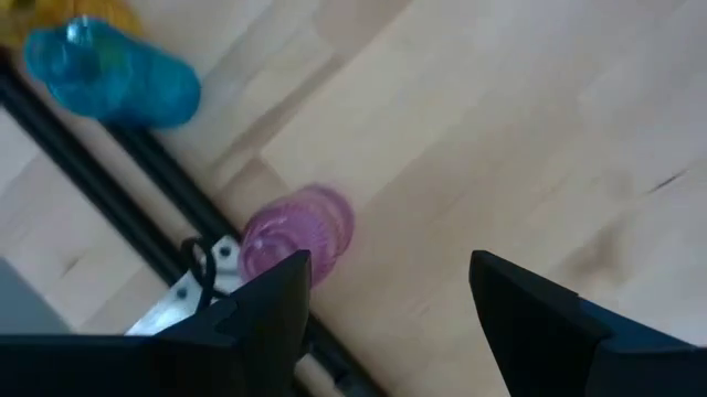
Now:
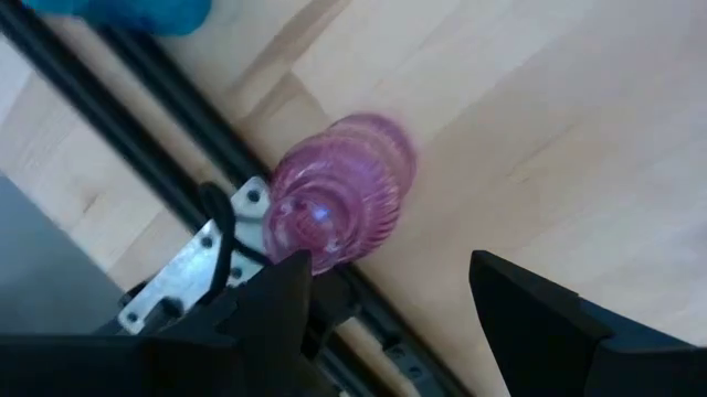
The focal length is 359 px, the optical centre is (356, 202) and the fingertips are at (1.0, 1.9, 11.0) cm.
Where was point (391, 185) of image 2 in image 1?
[333, 236]
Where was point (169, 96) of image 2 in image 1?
[159, 174]
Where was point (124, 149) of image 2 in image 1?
[113, 215]
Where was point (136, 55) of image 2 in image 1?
[135, 143]
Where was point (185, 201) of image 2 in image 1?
[163, 258]
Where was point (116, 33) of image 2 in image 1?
[120, 127]
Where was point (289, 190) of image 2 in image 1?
[257, 236]
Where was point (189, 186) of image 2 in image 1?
[168, 246]
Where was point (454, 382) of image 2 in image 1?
out of view
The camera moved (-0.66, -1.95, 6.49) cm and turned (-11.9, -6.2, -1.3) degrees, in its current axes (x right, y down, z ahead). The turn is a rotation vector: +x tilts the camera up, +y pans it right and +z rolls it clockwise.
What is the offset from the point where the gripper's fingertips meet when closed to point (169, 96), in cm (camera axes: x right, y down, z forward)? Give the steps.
Same point in image 1: (159, 174)
Lens distortion: small
Corrected for the turn = (159, 174) rotated by (11.9, 6.2, 1.3) degrees = (202, 96)
Parallax in x = 202 - 169 = 33 px
Pixels from centre = 202 - 356 = -154 px
Depth = (focal length * move right - pixels from centre * move ahead) / parallax = (359 * (-0.66) - (-154) * 6.49) / 33 = (-236.94 - (-999.46)) / 33 = 762.52 / 33 = 23.1 cm
Right of the camera: about -12.2 cm
Down from the camera: about -6.9 cm
From the fingertips = (right, down, depth) - fingertips = (-12.2, -6.9, 23.1) - (1.0, 1.9, 11.0) = (-13.2, -8.8, 12.1) cm
Between the fingers? no
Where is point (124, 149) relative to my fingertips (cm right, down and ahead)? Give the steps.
Same point in image 1: (113, 215)
Lens distortion: small
Corrected for the turn = (113, 215) rotated by (11.9, 6.2, 1.3) degrees = (164, 136)
Parallax in x = 164 - 124 = 40 px
Pixels from centre = 164 - 356 = -192 px
Depth = (focal length * move right - pixels from centre * move ahead) / parallax = (359 * (-0.66) - (-192) * 6.49) / 40 = (-236.94 - (-1246.08)) / 40 = 1009.14 / 40 = 25.2 cm
Right of the camera: about -16.5 cm
Down from the camera: about -3.8 cm
From the fingertips = (right, down, depth) - fingertips = (-16.5, -3.8, 25.2) - (1.0, 1.9, 11.0) = (-17.5, -5.7, 14.2) cm
Between the fingers? no
